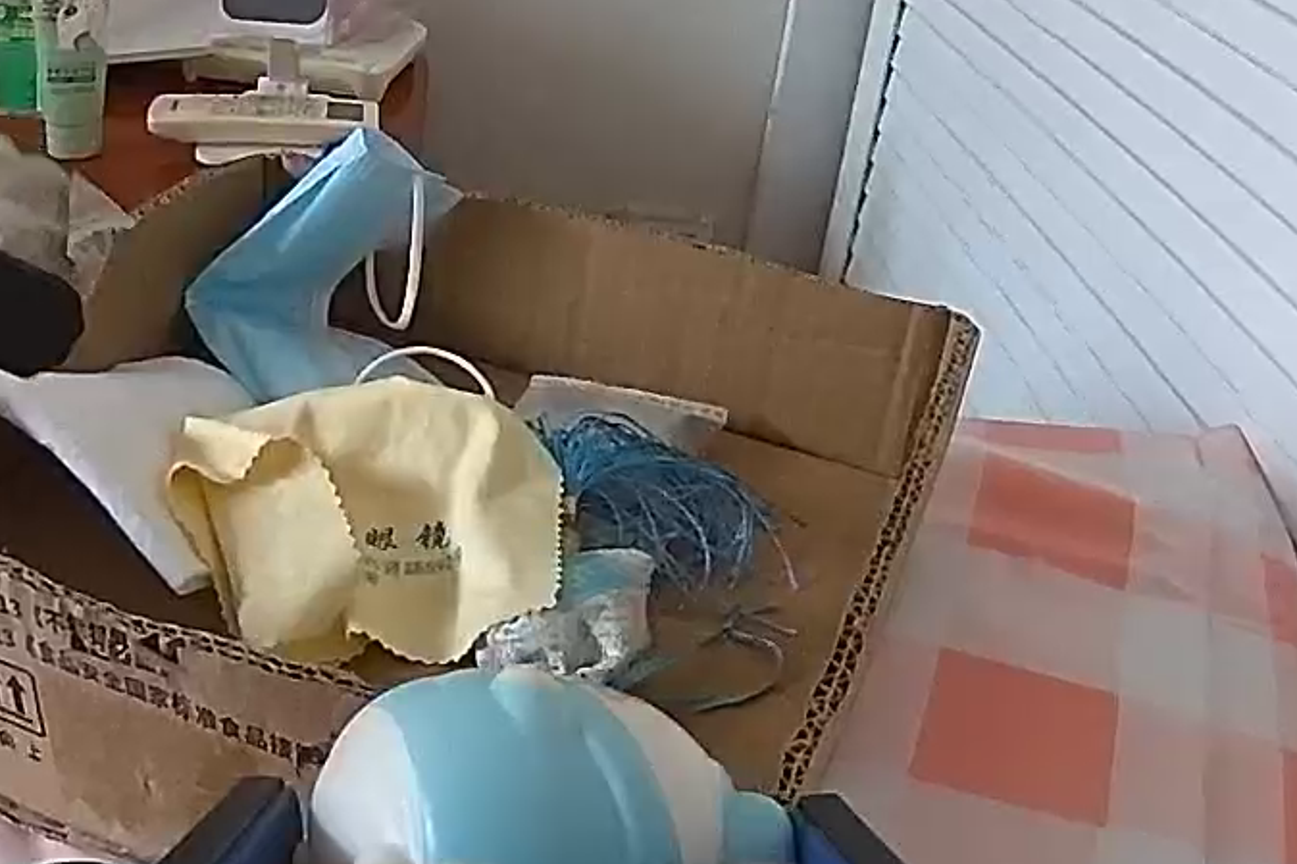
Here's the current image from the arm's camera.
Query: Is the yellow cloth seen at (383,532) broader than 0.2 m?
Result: nope
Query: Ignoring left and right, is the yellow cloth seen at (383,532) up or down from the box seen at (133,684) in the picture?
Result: up
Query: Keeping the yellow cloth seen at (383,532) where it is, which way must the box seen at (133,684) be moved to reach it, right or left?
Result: right
